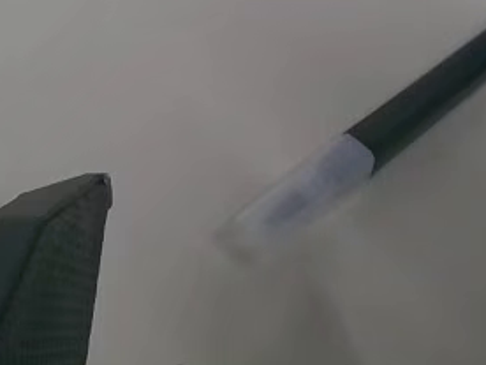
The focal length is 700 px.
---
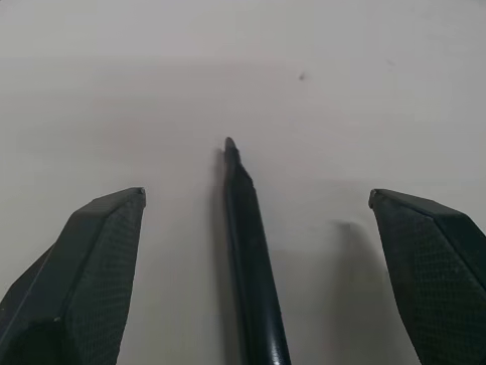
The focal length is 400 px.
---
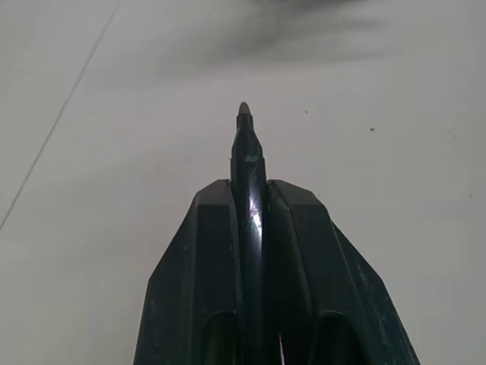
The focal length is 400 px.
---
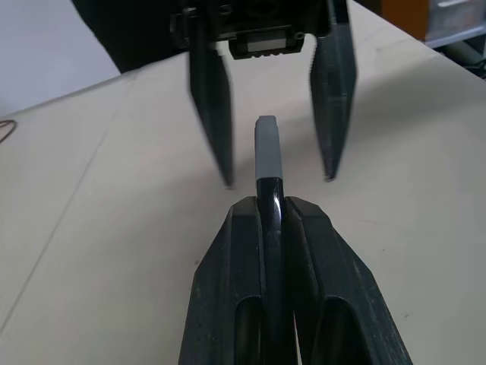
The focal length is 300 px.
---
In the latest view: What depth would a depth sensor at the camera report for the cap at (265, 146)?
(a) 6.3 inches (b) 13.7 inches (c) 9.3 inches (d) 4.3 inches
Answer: (d)
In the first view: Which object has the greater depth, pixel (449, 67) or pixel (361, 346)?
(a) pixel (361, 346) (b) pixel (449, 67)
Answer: (b)
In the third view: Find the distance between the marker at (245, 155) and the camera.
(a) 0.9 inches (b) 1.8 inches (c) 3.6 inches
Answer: (c)
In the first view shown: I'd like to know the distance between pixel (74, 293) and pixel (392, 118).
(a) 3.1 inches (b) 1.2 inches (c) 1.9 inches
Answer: (a)
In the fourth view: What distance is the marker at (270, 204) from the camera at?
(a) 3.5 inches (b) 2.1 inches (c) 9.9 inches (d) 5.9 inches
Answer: (a)
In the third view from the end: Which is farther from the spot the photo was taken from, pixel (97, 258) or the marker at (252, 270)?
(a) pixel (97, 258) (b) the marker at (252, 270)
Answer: (b)
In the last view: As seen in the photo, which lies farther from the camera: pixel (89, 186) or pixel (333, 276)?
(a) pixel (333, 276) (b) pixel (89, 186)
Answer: (b)
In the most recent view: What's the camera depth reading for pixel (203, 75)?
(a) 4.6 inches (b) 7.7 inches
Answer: (a)
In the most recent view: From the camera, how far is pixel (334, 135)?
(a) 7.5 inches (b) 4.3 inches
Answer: (b)
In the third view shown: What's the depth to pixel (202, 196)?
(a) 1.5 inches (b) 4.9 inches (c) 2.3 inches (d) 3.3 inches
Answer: (d)
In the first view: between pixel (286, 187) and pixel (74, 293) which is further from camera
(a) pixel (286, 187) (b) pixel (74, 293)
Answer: (a)
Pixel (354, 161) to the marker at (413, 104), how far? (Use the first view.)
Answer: 0.7 inches
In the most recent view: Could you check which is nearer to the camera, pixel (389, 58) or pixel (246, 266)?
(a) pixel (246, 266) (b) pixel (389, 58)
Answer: (a)
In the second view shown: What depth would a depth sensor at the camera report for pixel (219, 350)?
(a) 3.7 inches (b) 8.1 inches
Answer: (a)
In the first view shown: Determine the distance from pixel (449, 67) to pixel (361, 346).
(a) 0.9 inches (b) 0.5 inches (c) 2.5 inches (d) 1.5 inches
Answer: (c)
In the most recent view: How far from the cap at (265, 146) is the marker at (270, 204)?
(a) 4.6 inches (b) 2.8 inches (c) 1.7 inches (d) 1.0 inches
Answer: (d)
